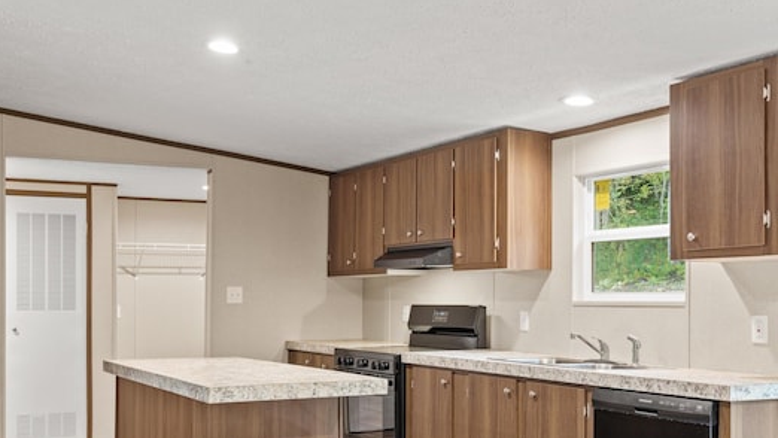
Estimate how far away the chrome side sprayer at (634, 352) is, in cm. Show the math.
Edges: (631, 334), (638, 366)
True span ≈ 15.1 cm
Apparent span = √((638 − 631)² + (366 − 334)²) = 33 px
Focal length ≈ 820 px
Depth = focal length × true span / apparent span = 820 × 15.1 / 33 = 375.2 cm
